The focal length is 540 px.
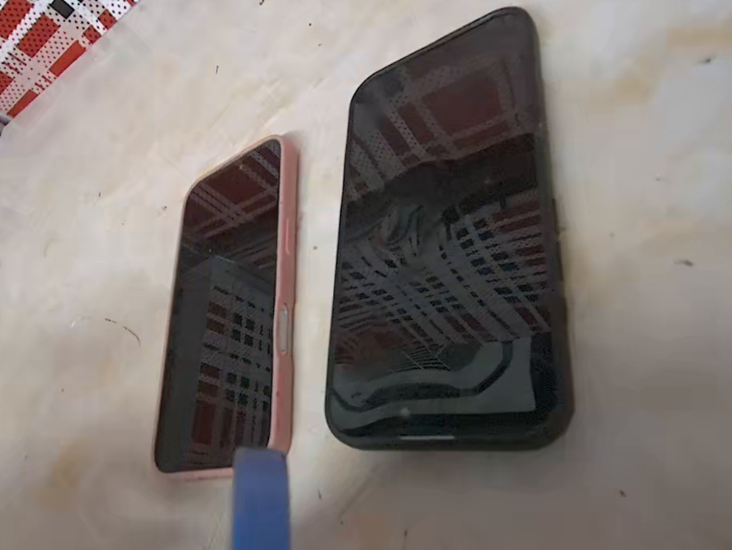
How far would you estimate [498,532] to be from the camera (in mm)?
155

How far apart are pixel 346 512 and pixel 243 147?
0.189m

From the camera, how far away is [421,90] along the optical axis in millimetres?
221

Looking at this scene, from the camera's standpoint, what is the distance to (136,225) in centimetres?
32.6

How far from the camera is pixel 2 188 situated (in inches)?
20.87

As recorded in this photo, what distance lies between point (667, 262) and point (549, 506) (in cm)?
6.7

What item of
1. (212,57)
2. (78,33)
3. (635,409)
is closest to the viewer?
(635,409)

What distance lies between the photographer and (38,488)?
10.90 inches

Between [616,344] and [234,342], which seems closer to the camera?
[616,344]

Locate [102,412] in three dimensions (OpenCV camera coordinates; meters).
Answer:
(-0.145, 0.071, 0.271)

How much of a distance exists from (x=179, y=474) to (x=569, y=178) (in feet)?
0.574

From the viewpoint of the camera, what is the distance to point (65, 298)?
0.347 meters

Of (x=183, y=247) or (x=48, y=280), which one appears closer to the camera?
(x=183, y=247)

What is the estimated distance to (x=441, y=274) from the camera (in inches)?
7.22

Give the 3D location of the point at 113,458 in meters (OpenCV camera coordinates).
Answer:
(-0.128, 0.088, 0.251)

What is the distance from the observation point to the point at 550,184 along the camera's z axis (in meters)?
0.179

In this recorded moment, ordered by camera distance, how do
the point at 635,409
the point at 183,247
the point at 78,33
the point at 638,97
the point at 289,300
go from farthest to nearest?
the point at 78,33 > the point at 183,247 > the point at 289,300 > the point at 638,97 > the point at 635,409

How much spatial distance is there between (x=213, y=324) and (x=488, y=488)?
0.424 ft

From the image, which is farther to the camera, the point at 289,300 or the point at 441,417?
the point at 289,300

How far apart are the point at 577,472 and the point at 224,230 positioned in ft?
0.563

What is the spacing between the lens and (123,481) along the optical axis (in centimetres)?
24.1

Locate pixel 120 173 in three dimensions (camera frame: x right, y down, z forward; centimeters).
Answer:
(-18.0, -7.0, 36.8)

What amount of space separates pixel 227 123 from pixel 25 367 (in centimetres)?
21.9
